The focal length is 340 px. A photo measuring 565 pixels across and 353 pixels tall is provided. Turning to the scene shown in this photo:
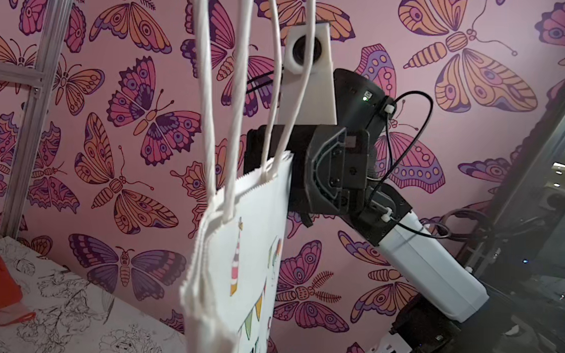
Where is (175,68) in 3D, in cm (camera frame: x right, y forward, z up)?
(-23.5, 72.5, 22.0)

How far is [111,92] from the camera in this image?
0.73 metres

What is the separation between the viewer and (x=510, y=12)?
0.71 metres

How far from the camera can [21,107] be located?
69.8 centimetres

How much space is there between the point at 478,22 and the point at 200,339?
78.6cm

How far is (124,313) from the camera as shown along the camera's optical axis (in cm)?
71.3

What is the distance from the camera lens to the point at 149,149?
0.75 meters

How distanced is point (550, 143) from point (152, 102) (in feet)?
2.43

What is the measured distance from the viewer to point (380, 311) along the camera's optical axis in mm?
788

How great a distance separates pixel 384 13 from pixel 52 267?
2.899 ft

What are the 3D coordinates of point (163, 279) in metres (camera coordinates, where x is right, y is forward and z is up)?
(-0.295, 0.783, -0.237)

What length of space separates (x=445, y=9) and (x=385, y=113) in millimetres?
421

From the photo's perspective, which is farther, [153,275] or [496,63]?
[153,275]

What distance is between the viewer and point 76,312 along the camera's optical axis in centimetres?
64.1

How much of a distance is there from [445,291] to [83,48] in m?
0.81

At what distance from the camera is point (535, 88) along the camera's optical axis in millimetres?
726

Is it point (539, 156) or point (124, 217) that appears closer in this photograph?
point (539, 156)

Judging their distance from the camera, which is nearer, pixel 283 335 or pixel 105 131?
pixel 105 131

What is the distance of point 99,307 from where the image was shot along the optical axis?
689mm

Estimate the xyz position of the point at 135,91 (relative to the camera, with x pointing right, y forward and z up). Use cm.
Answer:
(-33.4, 73.2, 18.1)

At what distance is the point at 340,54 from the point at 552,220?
0.41 meters
